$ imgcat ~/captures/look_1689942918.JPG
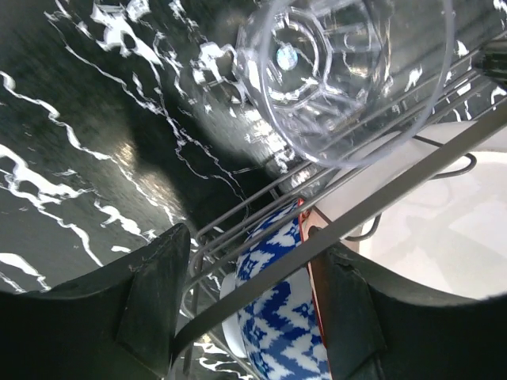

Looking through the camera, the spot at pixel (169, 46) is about 18 centimetres away.
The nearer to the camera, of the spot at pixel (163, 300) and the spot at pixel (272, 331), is the spot at pixel (163, 300).
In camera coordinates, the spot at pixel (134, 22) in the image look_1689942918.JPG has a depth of 17 centimetres.
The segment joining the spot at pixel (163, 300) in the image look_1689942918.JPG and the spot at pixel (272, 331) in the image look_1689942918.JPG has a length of 5 centimetres.
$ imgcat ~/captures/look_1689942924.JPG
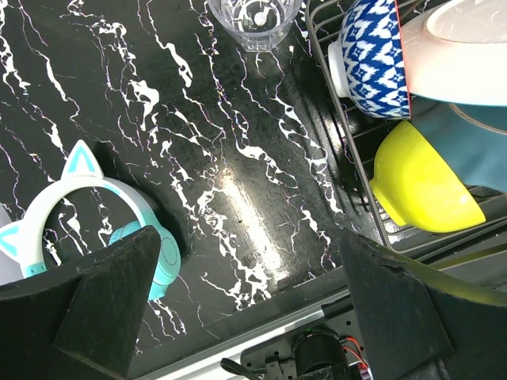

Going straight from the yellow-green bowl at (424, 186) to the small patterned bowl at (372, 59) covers 11 centimetres.
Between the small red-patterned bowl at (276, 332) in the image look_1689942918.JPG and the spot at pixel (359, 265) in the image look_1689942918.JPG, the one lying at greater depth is the small red-patterned bowl at (276, 332) in the image look_1689942918.JPG.
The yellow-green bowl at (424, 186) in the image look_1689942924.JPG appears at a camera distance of 24 centimetres.
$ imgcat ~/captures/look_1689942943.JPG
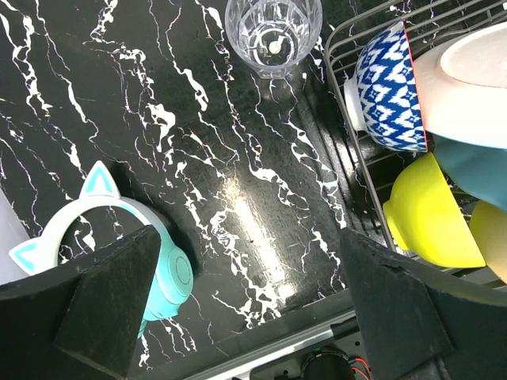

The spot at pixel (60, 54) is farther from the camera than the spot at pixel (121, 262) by 26 centimetres.
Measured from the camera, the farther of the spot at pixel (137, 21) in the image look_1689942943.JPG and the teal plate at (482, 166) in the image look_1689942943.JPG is the spot at pixel (137, 21) in the image look_1689942943.JPG.
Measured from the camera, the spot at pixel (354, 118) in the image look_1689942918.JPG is 23 centimetres away.
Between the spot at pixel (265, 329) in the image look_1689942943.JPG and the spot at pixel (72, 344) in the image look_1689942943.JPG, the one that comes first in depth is the spot at pixel (72, 344) in the image look_1689942943.JPG.
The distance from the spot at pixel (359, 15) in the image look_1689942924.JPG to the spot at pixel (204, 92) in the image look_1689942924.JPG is 19 centimetres.
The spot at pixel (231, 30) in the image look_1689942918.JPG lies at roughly 18 centimetres from the camera.
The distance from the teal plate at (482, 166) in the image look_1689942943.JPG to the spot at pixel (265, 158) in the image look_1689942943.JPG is 21 centimetres.
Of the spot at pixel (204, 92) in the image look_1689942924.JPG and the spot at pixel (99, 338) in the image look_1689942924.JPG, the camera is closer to the spot at pixel (99, 338) in the image look_1689942924.JPG.
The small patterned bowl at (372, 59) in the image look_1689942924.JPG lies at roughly 23 centimetres from the camera.
